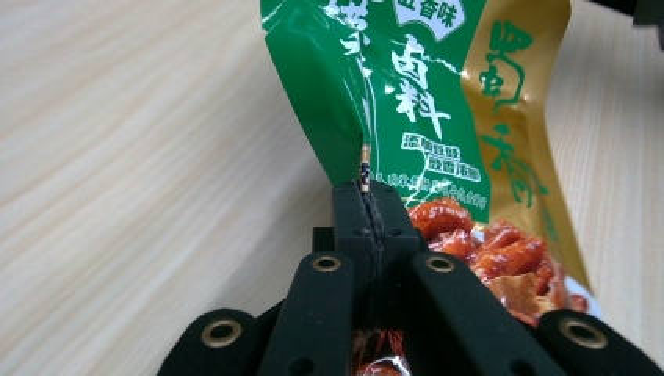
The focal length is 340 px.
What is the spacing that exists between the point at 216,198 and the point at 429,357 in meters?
0.12

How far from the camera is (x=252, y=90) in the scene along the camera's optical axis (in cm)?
19.7

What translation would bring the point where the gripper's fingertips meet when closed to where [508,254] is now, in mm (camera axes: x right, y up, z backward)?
(50, -15, -2)

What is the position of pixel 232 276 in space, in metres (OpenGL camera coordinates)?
(-0.041, -0.036, -0.139)

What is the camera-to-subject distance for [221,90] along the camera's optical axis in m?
0.19

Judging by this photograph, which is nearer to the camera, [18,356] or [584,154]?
[18,356]

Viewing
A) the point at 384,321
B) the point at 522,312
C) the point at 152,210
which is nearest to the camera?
the point at 384,321

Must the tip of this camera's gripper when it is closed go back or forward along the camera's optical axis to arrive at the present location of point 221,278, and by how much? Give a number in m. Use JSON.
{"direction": "forward", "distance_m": 0.025}

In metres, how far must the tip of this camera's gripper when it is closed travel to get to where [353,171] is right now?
0.02

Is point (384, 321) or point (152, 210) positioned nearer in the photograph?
point (384, 321)

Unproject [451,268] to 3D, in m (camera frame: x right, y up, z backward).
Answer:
(0.025, -0.017, -0.070)

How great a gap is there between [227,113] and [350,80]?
96mm

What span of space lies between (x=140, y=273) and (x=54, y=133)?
0.09 metres

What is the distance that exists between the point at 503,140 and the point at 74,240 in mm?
204

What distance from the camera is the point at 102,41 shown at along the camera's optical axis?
0.669 ft

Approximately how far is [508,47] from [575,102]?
94 mm

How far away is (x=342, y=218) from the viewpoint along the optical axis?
86mm

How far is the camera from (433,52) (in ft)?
0.51

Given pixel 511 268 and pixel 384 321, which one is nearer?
pixel 384 321

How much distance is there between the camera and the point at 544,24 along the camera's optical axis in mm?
172

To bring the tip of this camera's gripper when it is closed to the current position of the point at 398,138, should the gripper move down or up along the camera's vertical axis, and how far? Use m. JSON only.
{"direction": "up", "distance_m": 0.025}

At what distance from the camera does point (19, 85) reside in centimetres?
17.8

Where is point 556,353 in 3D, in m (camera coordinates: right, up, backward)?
(0.035, -0.026, -0.053)

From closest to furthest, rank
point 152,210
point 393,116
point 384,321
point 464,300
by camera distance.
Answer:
point 464,300, point 384,321, point 393,116, point 152,210

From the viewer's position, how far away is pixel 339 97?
10.9 cm

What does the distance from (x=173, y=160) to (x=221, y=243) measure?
0.05m

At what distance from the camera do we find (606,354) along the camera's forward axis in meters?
0.05
